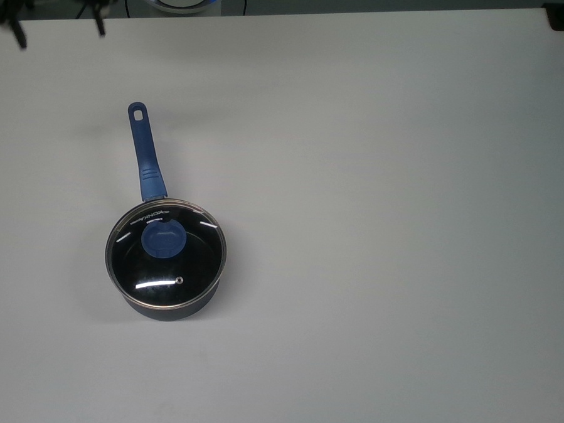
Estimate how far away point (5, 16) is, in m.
0.608
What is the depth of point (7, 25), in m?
0.618
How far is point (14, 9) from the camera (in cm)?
59.8
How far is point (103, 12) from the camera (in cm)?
63.4
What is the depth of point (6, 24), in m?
0.618
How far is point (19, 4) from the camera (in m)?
0.593
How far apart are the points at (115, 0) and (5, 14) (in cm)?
11.9
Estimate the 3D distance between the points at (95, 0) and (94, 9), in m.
0.011
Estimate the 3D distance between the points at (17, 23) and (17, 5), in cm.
4.4
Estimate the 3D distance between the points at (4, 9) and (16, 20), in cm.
3.1
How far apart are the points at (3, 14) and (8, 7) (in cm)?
1.7
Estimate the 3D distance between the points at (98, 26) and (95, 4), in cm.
3.2
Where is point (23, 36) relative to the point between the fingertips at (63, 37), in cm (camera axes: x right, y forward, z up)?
-4.4, -0.7, -0.1
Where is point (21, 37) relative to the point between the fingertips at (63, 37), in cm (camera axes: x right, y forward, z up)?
-4.3, -1.7, -0.6
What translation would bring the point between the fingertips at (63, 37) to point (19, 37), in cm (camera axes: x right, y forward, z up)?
-4.3, -2.3, -0.8
